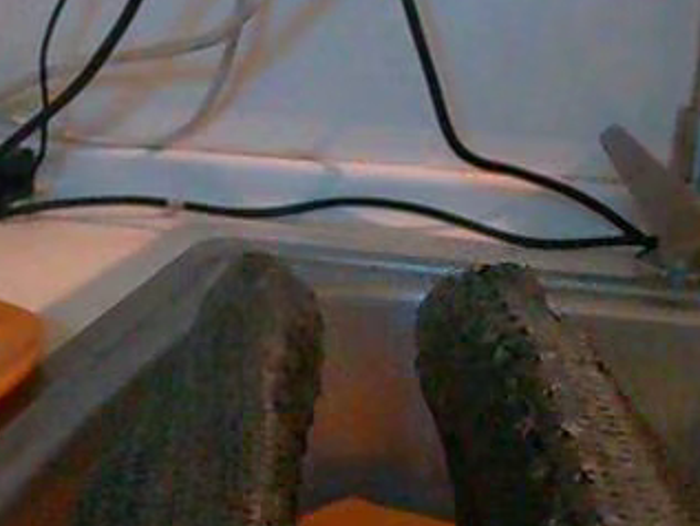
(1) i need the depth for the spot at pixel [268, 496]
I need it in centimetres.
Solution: 6.5 centimetres.
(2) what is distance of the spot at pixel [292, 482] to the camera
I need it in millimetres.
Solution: 69 millimetres.
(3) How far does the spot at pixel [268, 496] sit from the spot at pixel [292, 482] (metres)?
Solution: 0.004 metres.
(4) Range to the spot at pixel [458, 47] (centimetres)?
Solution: 49.3 centimetres.
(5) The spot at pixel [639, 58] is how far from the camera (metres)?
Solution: 0.477 metres.
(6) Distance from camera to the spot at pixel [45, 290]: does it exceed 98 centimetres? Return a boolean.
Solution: False
